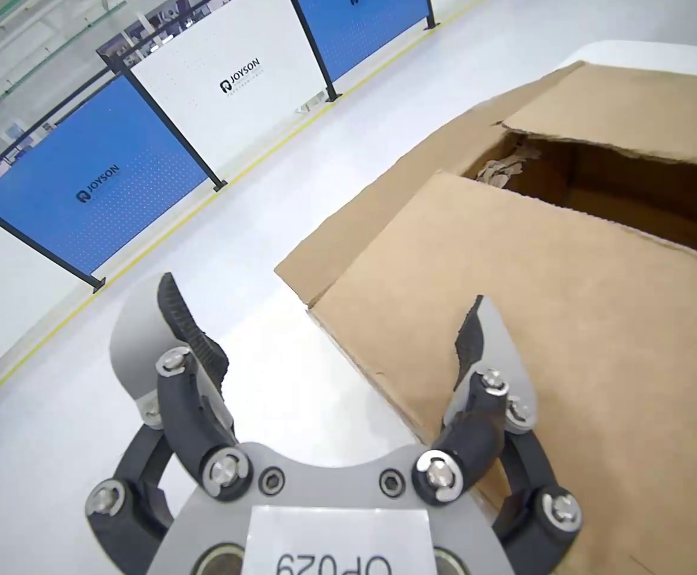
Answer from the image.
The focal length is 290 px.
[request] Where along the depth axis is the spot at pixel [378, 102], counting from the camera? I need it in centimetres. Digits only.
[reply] 231.4
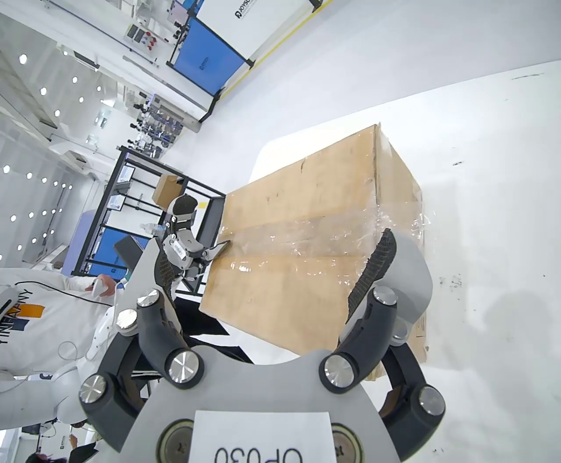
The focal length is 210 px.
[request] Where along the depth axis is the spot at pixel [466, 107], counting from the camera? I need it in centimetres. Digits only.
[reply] 28.7
